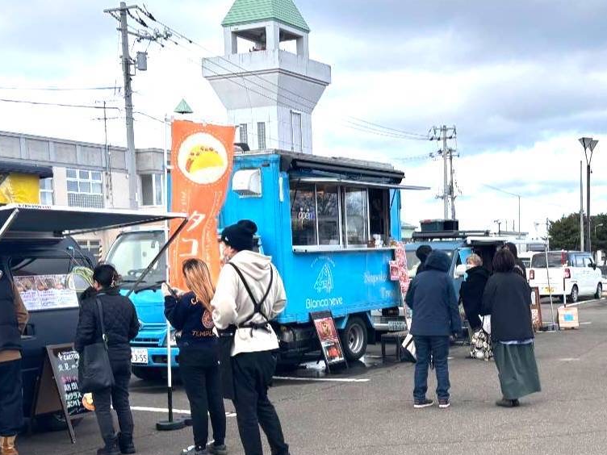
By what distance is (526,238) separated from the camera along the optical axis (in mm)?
35843

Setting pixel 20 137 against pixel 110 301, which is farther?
pixel 20 137

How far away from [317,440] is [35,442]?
9.04 feet

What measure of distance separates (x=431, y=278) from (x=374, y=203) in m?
5.02

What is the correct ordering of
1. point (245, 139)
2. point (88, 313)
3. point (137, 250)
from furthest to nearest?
point (245, 139) > point (137, 250) > point (88, 313)

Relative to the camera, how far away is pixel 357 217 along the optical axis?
1405cm

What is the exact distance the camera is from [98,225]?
8.67 meters

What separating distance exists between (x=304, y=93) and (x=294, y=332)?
112 feet

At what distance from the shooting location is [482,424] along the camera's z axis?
841cm

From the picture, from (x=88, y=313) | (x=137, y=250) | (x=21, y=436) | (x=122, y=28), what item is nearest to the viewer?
(x=88, y=313)

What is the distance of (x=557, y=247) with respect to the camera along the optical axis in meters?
70.0

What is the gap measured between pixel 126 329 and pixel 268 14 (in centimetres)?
3807

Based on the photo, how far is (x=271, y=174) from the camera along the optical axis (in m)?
12.0

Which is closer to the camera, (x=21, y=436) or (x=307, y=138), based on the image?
(x=21, y=436)

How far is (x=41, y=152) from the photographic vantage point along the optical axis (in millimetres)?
54646

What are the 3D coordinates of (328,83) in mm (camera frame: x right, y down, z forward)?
(1317, -7683, 46580)

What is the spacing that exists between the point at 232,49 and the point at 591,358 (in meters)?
34.6

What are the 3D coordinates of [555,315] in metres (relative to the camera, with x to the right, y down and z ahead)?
(6.15, 2.14, 21.07)

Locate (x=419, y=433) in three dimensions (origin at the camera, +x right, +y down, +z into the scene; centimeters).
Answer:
(108, 191, 810)

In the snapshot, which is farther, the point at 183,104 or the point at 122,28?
the point at 183,104

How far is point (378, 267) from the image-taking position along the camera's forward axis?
14321 millimetres

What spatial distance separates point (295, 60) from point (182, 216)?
36.8 meters

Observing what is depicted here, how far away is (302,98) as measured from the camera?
45.3 meters
